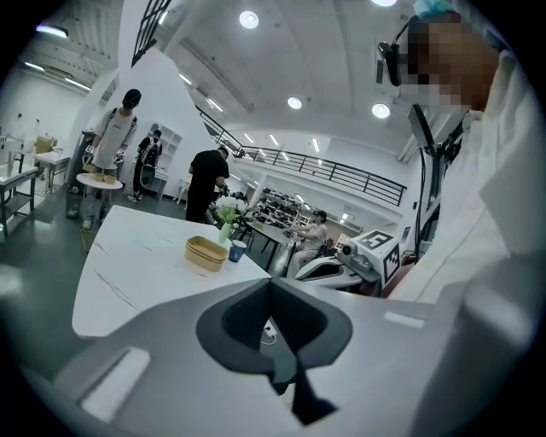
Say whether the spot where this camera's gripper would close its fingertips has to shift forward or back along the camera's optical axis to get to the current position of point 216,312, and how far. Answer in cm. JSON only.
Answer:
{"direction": "back", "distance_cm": 6.0}

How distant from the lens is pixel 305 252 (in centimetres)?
232.0

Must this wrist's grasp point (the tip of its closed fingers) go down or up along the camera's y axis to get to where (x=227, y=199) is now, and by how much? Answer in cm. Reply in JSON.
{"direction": "up", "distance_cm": 14.7}

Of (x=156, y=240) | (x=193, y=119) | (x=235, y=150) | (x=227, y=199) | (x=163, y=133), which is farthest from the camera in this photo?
(x=235, y=150)

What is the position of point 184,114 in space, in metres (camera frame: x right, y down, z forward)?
(-2.389, -2.863, 2.668)

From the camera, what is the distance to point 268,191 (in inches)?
194.53

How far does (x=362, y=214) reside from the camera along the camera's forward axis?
3.667m

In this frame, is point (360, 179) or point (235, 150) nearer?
point (360, 179)

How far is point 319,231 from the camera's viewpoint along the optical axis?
2447 millimetres

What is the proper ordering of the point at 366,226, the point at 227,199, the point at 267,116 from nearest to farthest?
the point at 227,199
the point at 366,226
the point at 267,116

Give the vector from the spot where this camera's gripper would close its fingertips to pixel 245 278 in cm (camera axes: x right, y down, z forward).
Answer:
(-11.2, 21.1, 40.2)

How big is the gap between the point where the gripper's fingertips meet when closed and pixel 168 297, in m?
0.344

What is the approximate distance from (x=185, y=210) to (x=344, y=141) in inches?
222.32

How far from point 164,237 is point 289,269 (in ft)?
6.946

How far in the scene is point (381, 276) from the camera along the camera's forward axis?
0.507 ft

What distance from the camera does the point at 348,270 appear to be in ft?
0.609

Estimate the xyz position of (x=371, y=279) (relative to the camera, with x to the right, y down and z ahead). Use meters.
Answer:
(0.156, 0.097, 0.156)

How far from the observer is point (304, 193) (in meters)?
4.524

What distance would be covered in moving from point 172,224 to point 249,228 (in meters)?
1.290

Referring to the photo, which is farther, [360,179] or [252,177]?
[252,177]

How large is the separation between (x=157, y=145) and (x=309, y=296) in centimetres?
322.9

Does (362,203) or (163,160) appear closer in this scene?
(163,160)

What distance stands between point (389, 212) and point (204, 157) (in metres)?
4.617

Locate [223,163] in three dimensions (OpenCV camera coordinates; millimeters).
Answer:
(-598, -693, 1566)

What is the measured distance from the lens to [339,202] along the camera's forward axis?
396.4 centimetres

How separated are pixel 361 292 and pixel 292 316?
17.2 centimetres

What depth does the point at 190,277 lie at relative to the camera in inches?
14.36
